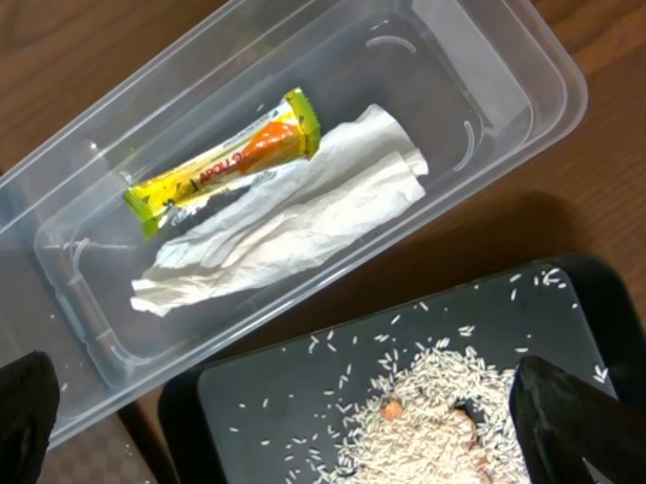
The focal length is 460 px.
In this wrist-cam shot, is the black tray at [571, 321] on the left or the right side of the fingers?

Right

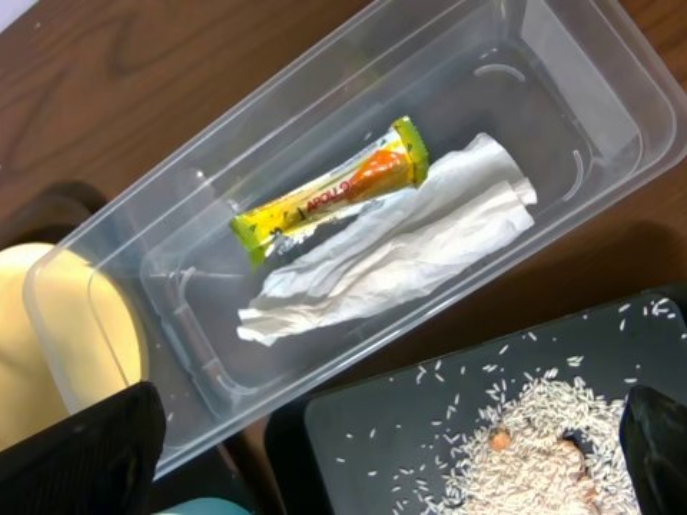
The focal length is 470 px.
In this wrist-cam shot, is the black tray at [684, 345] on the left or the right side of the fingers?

Right

